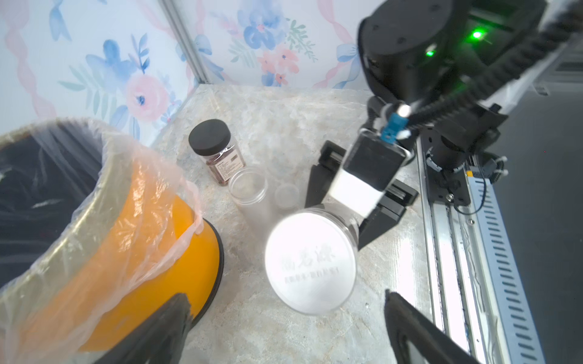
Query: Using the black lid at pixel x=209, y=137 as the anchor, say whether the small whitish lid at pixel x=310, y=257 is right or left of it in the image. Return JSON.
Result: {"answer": "right"}
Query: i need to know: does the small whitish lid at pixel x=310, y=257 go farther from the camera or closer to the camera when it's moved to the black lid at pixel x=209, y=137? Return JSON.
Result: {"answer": "farther"}
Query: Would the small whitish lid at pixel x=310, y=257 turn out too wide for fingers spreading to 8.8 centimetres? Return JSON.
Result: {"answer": false}
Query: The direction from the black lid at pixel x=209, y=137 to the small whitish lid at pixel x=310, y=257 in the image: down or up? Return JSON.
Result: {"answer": "down"}
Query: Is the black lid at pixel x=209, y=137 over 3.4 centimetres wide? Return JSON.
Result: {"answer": true}
